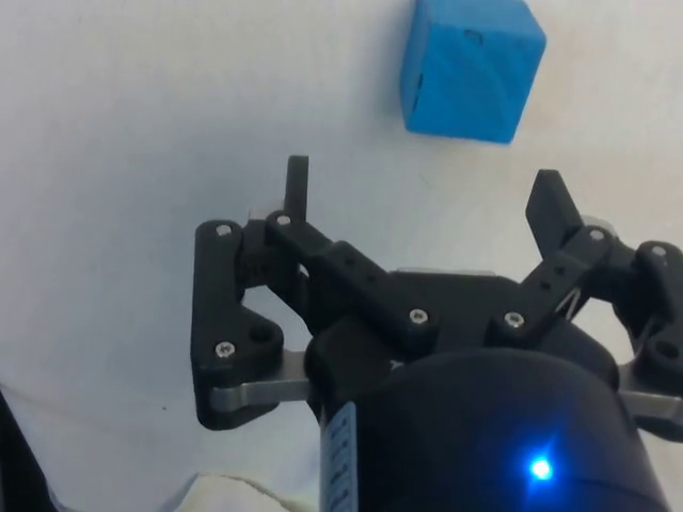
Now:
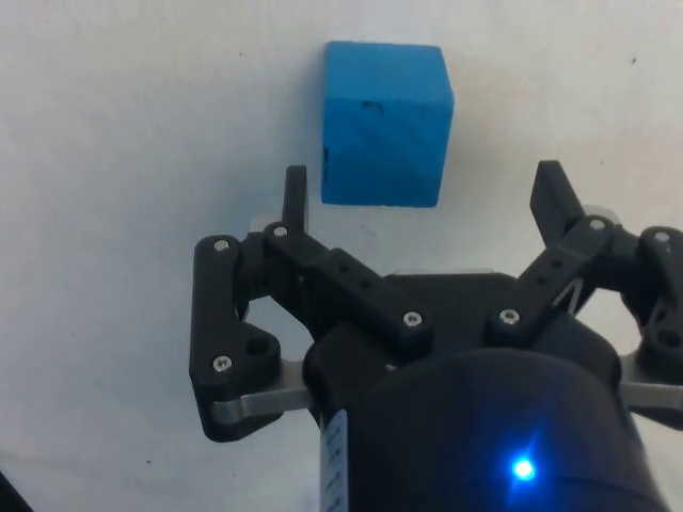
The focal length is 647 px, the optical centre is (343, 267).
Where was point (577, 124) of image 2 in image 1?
[634, 89]
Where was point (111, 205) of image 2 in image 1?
[184, 129]
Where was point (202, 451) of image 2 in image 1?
hidden
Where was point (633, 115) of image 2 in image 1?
out of view
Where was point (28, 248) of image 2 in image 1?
[93, 166]
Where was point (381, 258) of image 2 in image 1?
[430, 208]
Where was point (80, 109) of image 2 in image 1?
[175, 27]
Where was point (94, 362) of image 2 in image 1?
[132, 293]
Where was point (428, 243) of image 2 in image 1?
[477, 197]
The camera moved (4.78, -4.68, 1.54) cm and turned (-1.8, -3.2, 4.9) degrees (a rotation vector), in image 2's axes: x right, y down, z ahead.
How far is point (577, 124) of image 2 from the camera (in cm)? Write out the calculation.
Match in image 1: (634, 89)
Lens distortion: small
Corrected for the turn = (634, 89) rotated by (1.8, 3.2, -4.9) degrees = (664, 35)
Disparity in y = 35 - 124 = -89 px
Pixels from centre = 35 - 267 = -232 px
Depth = (focal length · move down - pixels from centre · move ahead) / disparity = (647 · (-4.68) - (-232) · 1.54) / (-89) = (-3027.96 - (-357.28)) / (-89) = -2670.68 / (-89) = 30.0 cm
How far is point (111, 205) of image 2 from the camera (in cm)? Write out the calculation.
Match in image 1: (184, 129)
Lens distortion: small
Corrected for the turn = (184, 129) rotated by (1.8, 3.2, -4.9) degrees = (209, 122)
Disparity in x = 209 - 111 = 98 px
Pixels from centre = 209 - 343 = -134 px
Depth = (focal length · move right - pixels from centre · move ahead) / disparity = (647 · 4.78 - (-134) · 1.54) / 98 = (3092.66 - (-206.36)) / 98 = 3299.02 / 98 = 33.7 cm
